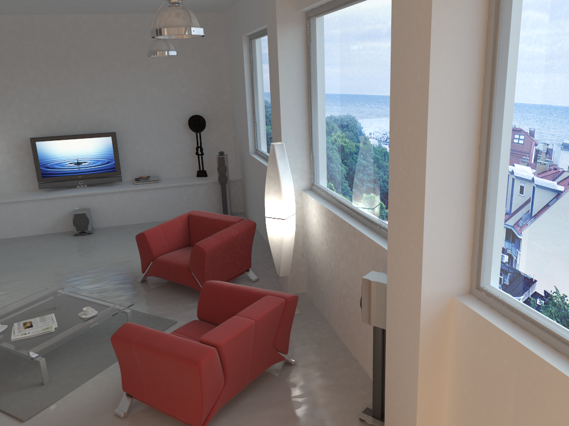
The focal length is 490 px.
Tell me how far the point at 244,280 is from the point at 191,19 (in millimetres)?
3442

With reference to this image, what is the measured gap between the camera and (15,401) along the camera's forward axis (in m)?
3.89

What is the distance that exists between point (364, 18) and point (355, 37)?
0.20 metres

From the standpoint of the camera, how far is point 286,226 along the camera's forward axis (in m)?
4.85

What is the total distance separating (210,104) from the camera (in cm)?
904

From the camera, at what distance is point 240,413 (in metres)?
3.67

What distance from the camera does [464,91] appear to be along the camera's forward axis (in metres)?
2.42

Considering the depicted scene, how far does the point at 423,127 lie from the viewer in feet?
8.04

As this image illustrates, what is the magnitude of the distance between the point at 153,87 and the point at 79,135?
150 cm

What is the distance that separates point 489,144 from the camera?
8.08 feet

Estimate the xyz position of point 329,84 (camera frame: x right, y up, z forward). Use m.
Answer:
(0.41, 1.19, 4.54)

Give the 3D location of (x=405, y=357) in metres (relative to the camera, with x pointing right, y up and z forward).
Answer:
(0.72, -0.86, 2.92)

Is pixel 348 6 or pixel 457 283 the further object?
pixel 348 6

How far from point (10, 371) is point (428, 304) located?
3.69m

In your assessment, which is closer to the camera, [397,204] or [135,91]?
[397,204]

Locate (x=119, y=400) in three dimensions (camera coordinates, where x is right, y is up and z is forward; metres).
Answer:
(-1.30, -1.48, 3.87)

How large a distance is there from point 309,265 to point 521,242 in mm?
3174

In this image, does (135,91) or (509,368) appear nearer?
(509,368)

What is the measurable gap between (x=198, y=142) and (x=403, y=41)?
6.98 m

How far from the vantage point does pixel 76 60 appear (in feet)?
27.1

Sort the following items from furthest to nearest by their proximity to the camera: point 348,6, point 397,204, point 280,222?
point 280,222
point 348,6
point 397,204

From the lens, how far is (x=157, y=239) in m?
5.91

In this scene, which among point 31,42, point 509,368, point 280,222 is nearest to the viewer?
point 509,368
